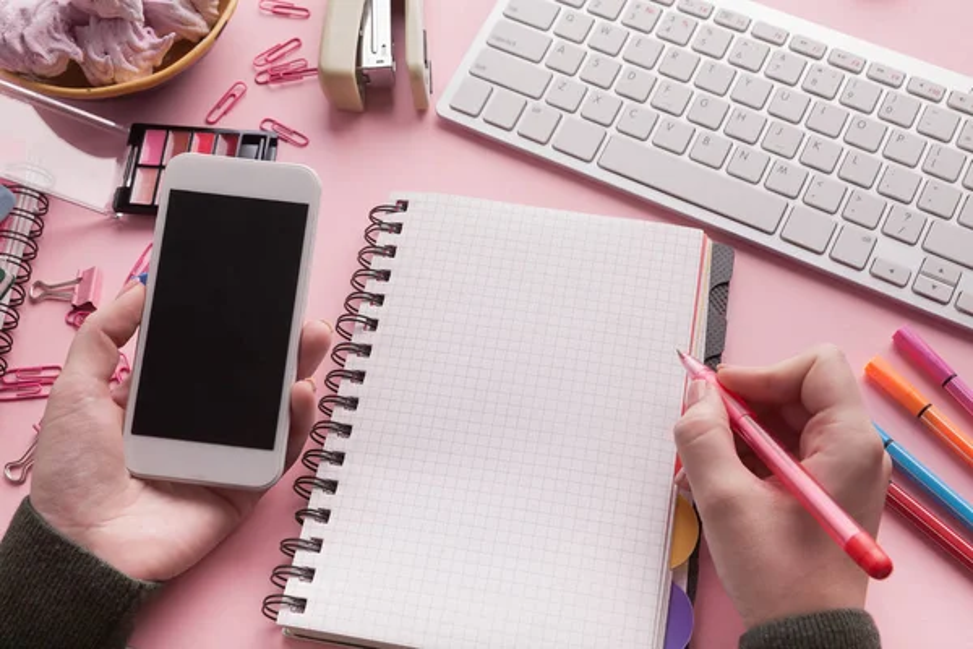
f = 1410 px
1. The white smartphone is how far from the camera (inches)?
24.0
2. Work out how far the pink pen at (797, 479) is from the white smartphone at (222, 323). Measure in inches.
9.8
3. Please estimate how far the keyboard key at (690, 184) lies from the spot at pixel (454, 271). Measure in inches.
4.8
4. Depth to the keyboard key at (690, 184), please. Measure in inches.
26.7
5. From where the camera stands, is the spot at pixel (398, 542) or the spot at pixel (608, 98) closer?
spot at pixel (398, 542)
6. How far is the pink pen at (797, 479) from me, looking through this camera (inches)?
22.0
